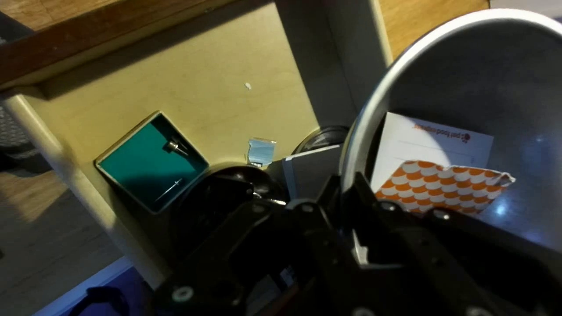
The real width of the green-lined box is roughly 7.0cm.
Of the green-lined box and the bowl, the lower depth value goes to the bowl.
